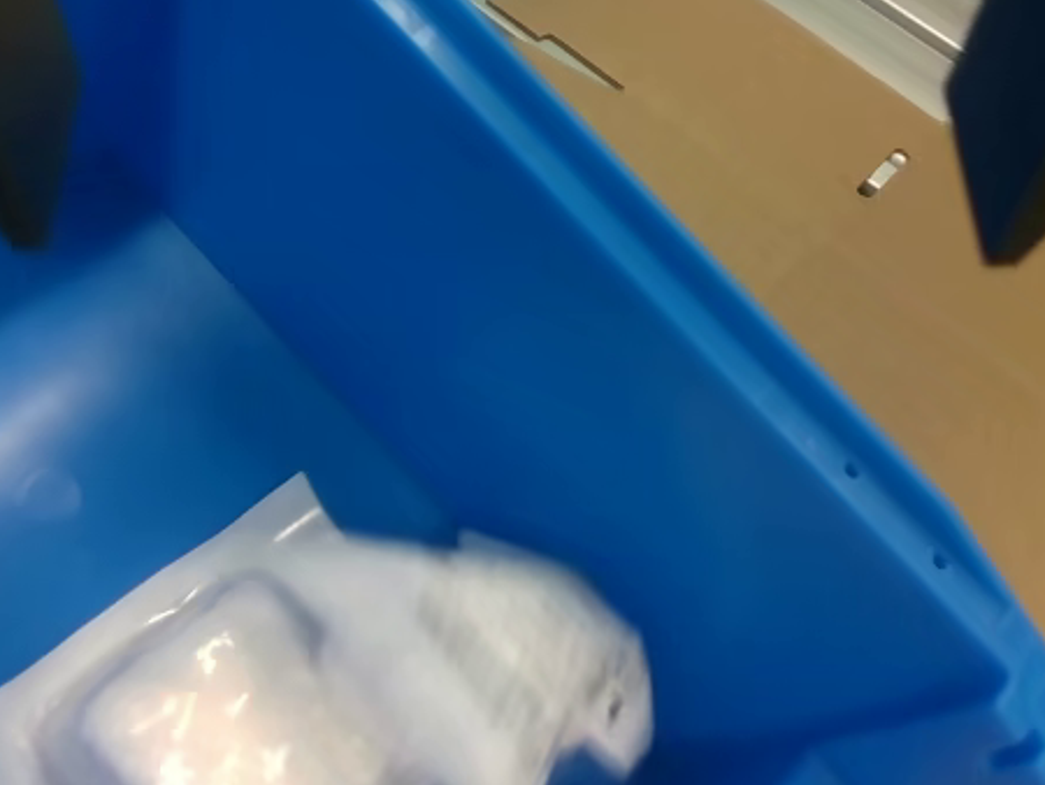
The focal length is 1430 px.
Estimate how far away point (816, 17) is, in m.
0.49
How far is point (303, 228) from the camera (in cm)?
30.4
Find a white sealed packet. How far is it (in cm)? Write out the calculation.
Pixel: (479, 667)
Endpoints: (400, 714), (563, 572)
Size in pixels = √((563 − 400)² + (714 − 572)²) = 216 px
True size ≈ 4.3 cm
Depth = focal length × true size / size in pixels = 1430 × 4.3 / 216 = 28.5 cm
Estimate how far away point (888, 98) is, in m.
0.47
